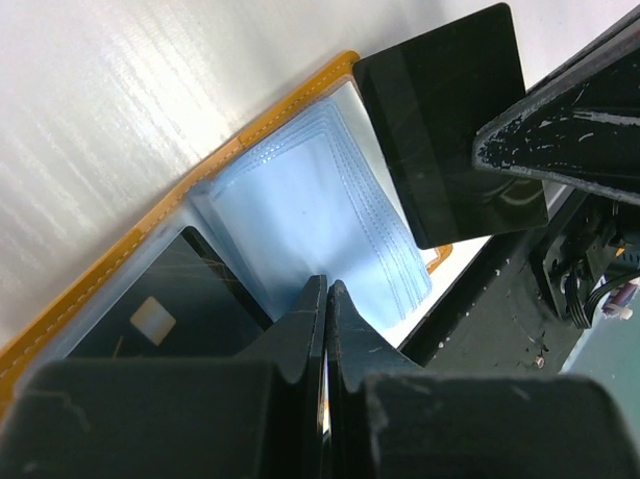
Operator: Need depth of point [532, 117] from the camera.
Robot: The camera is 0.132m from point [532, 117].
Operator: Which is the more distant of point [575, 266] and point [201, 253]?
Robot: Point [575, 266], I'd say.
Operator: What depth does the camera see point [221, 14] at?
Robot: Point [221, 14] sits about 0.123m away.
